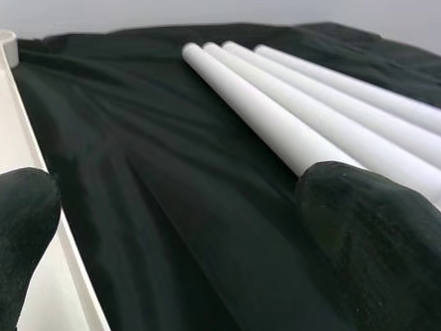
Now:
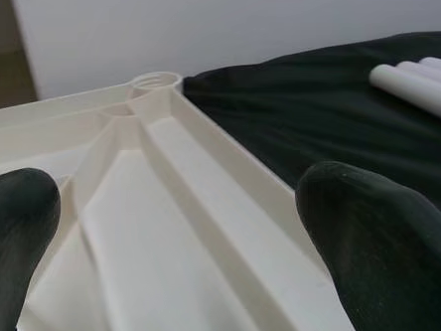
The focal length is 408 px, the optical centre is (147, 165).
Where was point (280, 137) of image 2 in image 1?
[78, 93]
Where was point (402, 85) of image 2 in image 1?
[197, 62]
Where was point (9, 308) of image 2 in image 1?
on the gripper
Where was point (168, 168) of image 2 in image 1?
out of view
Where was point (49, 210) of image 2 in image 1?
on the gripper
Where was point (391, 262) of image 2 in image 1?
on the gripper
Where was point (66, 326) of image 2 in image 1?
out of view
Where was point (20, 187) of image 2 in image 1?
on the gripper
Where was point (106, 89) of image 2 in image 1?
out of view
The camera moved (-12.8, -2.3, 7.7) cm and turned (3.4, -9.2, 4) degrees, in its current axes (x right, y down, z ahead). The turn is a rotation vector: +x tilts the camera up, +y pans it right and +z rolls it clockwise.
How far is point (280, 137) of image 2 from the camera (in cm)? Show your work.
Match in image 1: (78, 93)
Lens distortion: small
With the camera's turn undone = (78, 93) rotated by (-3.4, 9.2, -4) degrees = (141, 121)
Shift in x = 141 - 280 = -139 px
Pixels from centre = 141 - 147 = -6 px
Depth = (focal length × move right - pixels from centre × move ahead) / shift = (408 × (-12.8) - (-6) × 7.7) / (-139) = (-5222.4 - (-46.2)) / (-139) = -5176.2 / (-139) = 37.2 cm
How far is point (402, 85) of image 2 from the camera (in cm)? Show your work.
Match in image 1: (197, 62)
Lens distortion: small
With the camera's turn undone = (197, 62) rotated by (-3.4, 9.2, -4) degrees = (258, 79)
Shift in x = 258 - 402 = -144 px
Pixels from centre = 258 - 147 = 111 px
Depth = (focal length × move right - pixels from centre × move ahead) / shift = (408 × (-12.8) - 111 × 7.7) / (-144) = (-5222.4 - 854.7) / (-144) = -6077.1 / (-144) = 42.2 cm
